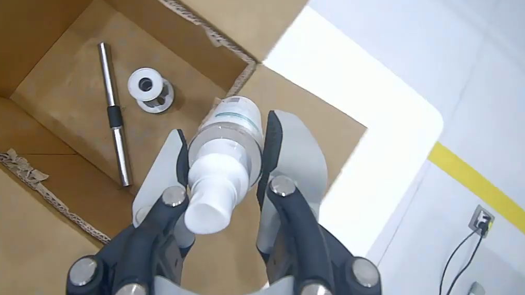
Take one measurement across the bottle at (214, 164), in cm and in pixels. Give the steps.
Physical size ≈ 3.0 cm
Endpoints: (189, 163), (261, 167)
Size in the image = sqrt((261 - 189)^2 + (167 - 163)^2) = 72 px
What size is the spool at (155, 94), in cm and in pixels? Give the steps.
Physical size ≈ 7.2 cm
Endpoints: (132, 72), (168, 107)
Size in the image = sqrt((168 - 132)^2 + (107 - 72)^2) = 50 px
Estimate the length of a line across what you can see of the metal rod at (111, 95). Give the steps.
Physical size ≈ 22.2 cm
Endpoints: (102, 43), (127, 186)
Size in the image = sqrt((127 - 102)^2 + (186 - 43)^2) = 145 px
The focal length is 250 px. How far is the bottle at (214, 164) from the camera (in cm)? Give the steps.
Depth = focal length * physical size / size in the image = 250 * 3.0 / 72 = 10.4 cm
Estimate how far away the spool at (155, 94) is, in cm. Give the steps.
Depth = focal length * physical size / size in the image = 250 * 7.2 / 50 = 36.0 cm
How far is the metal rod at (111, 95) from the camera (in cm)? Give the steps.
Depth = focal length * physical size / size in the image = 250 * 22.2 / 145 = 38.3 cm
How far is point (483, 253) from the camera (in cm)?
101.0
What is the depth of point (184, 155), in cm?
11.0
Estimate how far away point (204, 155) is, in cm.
10.0
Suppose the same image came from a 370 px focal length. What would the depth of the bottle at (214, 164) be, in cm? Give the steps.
Depth = focal length * physical size / size in the image = 370 * 3.0 / 72 = 15.4 cm
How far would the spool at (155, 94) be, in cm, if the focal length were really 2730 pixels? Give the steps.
Depth = focal length * physical size / size in the image = 2730 * 7.2 / 50 = 393.1 cm
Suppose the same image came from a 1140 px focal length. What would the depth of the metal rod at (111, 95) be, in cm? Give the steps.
Depth = focal length * physical size / size in the image = 1140 * 22.2 / 145 = 174.5 cm
